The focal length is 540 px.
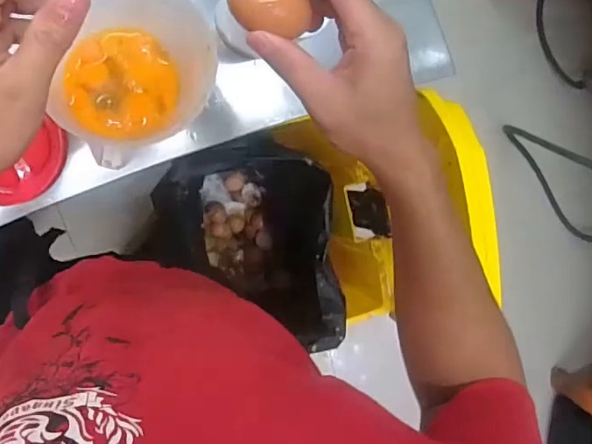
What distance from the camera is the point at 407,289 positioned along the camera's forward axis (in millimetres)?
434

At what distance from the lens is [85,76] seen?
492 mm

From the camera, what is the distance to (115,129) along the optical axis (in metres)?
0.501

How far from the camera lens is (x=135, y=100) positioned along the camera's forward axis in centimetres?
51.2

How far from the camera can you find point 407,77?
0.329 metres

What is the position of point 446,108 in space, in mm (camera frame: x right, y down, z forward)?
(201, -146, 671)

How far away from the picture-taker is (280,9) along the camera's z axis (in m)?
0.316

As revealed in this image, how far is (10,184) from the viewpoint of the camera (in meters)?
0.545

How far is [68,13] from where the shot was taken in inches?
8.76

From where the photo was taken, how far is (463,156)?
0.652m
